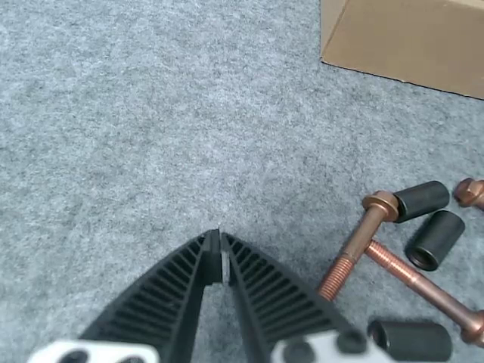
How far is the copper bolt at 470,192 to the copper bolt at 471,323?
About 7.7 cm.

